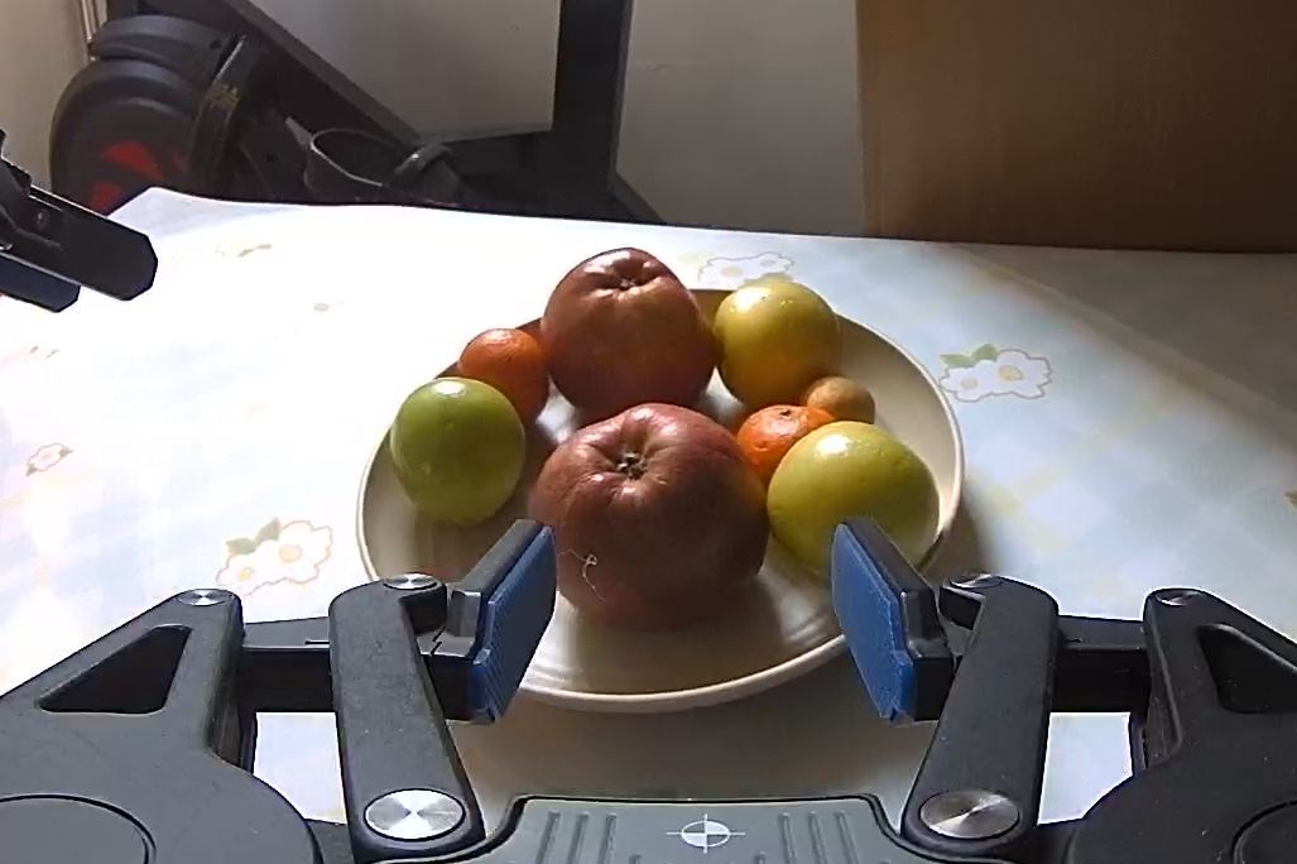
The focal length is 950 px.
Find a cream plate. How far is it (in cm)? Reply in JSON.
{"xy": [776, 634], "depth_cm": 26.0}
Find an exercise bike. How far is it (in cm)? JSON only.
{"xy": [193, 92], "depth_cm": 91.6}
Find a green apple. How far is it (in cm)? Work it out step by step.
Pixel: (454, 440)
Edges: (434, 515), (478, 382)
Size in the image = sqrt((478 - 434)**2 + (515 - 382)**2) = 140 px
Actual size ~ 4.6 cm
Distance = focal length * actual size / size in the image = 950 * 4.6 / 140 = 31.2 cm
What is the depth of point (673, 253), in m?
0.471
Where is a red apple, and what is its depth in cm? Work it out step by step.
Pixel: (649, 497)
Edges: (610, 418), (695, 622)
Size in the image = sqrt((695 - 610)**2 + (622 - 418)**2) = 221 px
Actual size ~ 6.0 cm
Distance = focal length * actual size / size in the image = 950 * 6.0 / 221 = 25.8 cm
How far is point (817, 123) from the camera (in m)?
1.099
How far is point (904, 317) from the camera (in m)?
0.401
